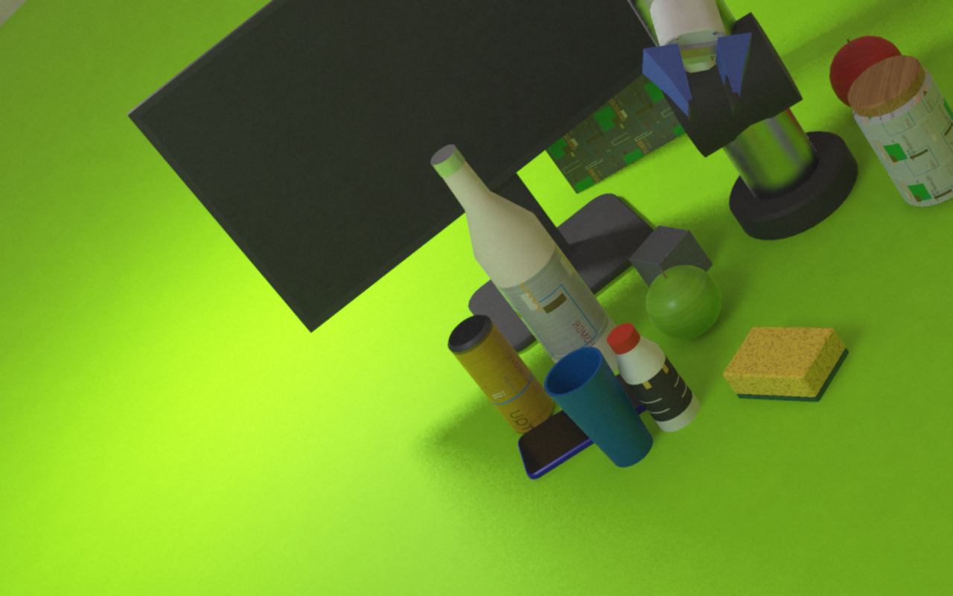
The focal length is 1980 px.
<question>What's the distance to the sponge at column 785, row 363 from the camera position? Report lengths in feet. Just the number.</question>
<answer>6.1</answer>
<question>How long would a straight line from the can at column 500, row 373 to the cube at column 668, row 252 be? Report lengths in feet. Just the number.</question>
<answer>0.7</answer>
<question>From where this photo was taken, how far away is the jar at column 907, row 127? Report lengths in feet. Just the number.</question>
<answer>6.3</answer>
<question>Give me the range from the camera to the can at column 500, row 373. Report lengths in feet. Just the number.</question>
<answer>6.7</answer>
